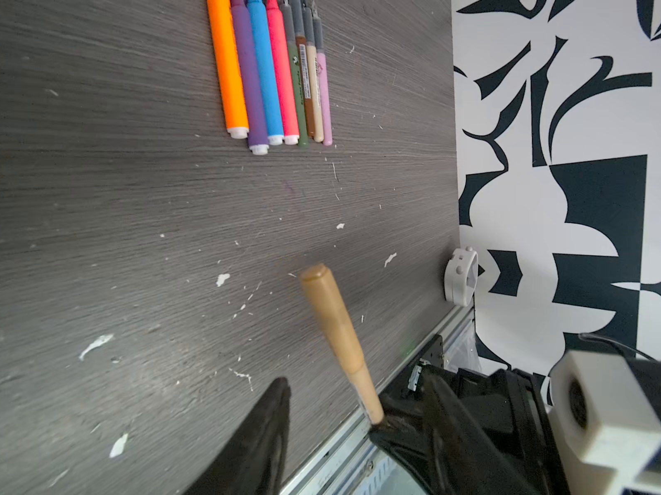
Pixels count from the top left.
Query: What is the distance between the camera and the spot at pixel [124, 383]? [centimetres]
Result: 18.3 cm
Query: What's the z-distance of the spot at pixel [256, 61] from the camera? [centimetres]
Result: 21.7 cm
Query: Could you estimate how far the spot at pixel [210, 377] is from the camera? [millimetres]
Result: 218 mm
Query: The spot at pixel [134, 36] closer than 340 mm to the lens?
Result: Yes
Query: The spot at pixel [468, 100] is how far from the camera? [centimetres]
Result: 57.8 cm
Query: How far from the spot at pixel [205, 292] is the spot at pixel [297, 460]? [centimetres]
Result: 18.8 cm
